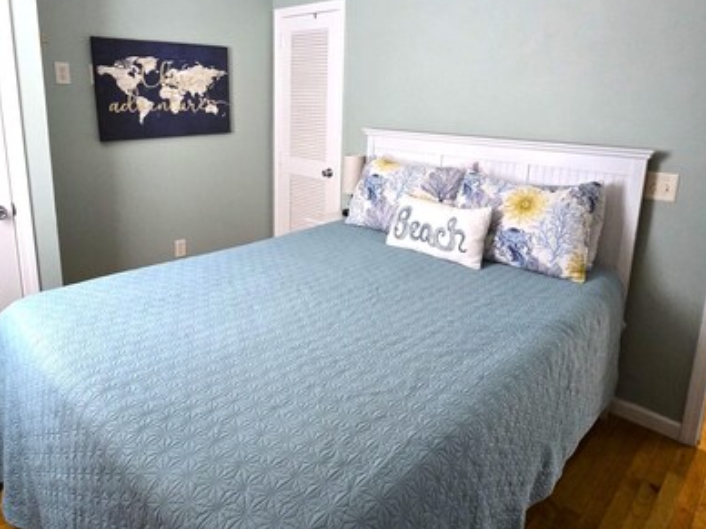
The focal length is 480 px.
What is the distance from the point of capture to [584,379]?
1.77 metres

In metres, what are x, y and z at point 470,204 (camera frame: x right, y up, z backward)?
(0.54, 0.29, -2.24)

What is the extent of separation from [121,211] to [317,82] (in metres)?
1.54

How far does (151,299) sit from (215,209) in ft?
6.23

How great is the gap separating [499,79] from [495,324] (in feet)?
4.67

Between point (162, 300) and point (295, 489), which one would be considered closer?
point (295, 489)

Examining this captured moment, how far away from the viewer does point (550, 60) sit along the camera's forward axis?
7.25 ft

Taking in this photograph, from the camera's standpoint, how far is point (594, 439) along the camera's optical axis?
228 cm

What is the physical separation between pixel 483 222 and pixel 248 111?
213 cm

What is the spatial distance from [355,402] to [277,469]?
27cm

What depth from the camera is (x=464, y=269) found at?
2.06m

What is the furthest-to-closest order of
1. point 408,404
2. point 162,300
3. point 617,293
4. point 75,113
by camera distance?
point 75,113 > point 617,293 > point 162,300 > point 408,404

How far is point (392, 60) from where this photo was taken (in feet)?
9.13

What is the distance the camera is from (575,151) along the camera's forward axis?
2177 mm

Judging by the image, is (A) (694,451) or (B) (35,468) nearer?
(B) (35,468)

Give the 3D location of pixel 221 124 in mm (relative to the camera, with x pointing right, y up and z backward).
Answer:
(-936, 1005, -3293)

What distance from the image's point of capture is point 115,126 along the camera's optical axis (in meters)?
2.75

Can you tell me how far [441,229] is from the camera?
217 centimetres

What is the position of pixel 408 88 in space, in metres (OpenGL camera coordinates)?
(0.33, 1.06, -2.76)

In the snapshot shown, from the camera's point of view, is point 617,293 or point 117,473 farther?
point 617,293

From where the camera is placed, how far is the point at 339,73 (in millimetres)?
3059

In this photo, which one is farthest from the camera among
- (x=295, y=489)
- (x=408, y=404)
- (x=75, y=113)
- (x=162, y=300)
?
(x=75, y=113)

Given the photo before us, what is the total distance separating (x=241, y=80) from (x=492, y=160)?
75.7 inches
